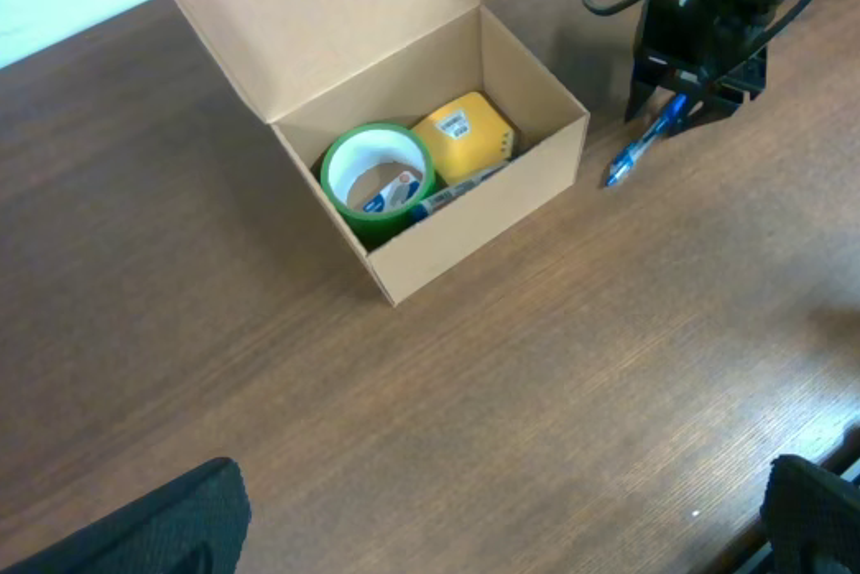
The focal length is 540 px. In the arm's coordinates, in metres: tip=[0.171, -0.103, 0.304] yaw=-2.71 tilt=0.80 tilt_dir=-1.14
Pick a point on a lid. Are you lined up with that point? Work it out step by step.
Lid: at (293, 45)
Where the gripper would land if lowered straight down: (508, 486)
Gap right in the image ≈ -0.161 m
Gap up in the image ≈ 0.303 m
Image right, in the arm's axes = (cos(yaw), sin(yaw)) = (cos(-2.71), sin(-2.71)) = (-0.908, -0.418)
Image up, in the arm's axes = (-sin(yaw), cos(yaw)) = (0.418, -0.908)
Move = gap right × image right + gap up × image up = -0.161 × (-0.908, -0.418) + 0.303 × (0.418, -0.908) = (0.273, -0.208) m
Target = tip + move = (0.171, -0.103) + (0.273, -0.208) = (0.444, -0.311) m
Length of the move = √(0.273² + (-0.208)²) = 0.343 m
Lined up (within 0.02 m)? 0.343 ≥ 0.02, so no
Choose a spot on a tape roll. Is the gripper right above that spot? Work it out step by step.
Tape roll: at (374, 145)
Where the gripper would land if lowered straight down: (508, 486)
Gap right in the image ≈ -0.117 m
Gap up in the image ≈ 0.272 m
Image right, in the arm's axes = (cos(yaw), sin(yaw)) = (cos(-2.71), sin(-2.71)) = (-0.908, -0.418)
Image up, in the arm's axes = (-sin(yaw), cos(yaw)) = (0.418, -0.908)
Move = gap right × image right + gap up × image up = -0.117 × (-0.908, -0.418) + 0.272 × (0.418, -0.908) = (0.220, -0.198) m
Target = tip + move = (0.171, -0.103) + (0.220, -0.198) = (0.391, -0.301) m
Length of the move = √(0.220² + (-0.198)²) = 0.296 m
Lined up (within 0.02 m)? 0.296 ≥ 0.02, so no
